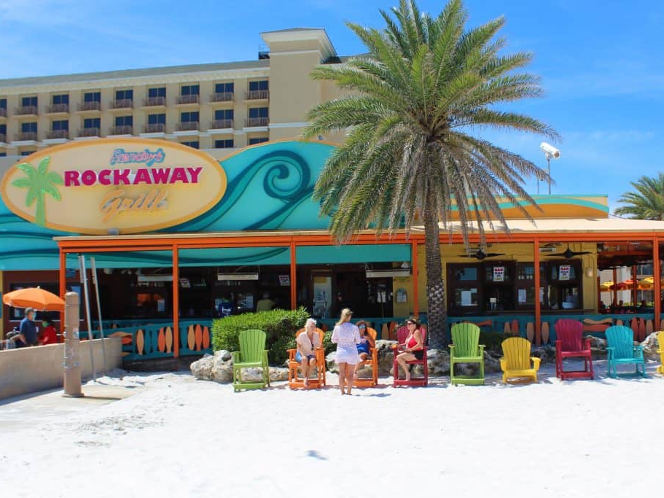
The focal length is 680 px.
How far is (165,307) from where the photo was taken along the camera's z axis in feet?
68.6

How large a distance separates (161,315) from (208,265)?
346cm

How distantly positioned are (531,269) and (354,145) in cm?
762

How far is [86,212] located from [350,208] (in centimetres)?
752

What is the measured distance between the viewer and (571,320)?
13045 millimetres

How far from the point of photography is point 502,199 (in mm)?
18818

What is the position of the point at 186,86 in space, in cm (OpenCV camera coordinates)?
(-1439, -1613, 6756)

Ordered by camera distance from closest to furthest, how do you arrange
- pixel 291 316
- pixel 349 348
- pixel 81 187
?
pixel 349 348 < pixel 291 316 < pixel 81 187

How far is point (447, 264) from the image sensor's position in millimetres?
18915

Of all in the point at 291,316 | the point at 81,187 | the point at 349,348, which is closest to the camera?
the point at 349,348

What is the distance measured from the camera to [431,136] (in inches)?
540

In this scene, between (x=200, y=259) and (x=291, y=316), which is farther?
(x=200, y=259)

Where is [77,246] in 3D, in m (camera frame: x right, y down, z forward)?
(-6.10, -0.07, 16.37)

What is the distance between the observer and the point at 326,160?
14510 mm

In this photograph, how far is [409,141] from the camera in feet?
43.4

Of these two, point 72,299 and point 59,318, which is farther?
point 59,318

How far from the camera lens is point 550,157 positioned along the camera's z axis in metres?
21.6

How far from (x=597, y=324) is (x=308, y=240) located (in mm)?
7011

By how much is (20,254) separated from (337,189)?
29.9 ft

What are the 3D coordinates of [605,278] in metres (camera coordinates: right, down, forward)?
(17.42, 1.90, 43.07)

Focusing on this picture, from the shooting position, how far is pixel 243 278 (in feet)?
63.3

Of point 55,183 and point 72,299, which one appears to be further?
point 55,183

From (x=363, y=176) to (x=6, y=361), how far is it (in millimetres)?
7465
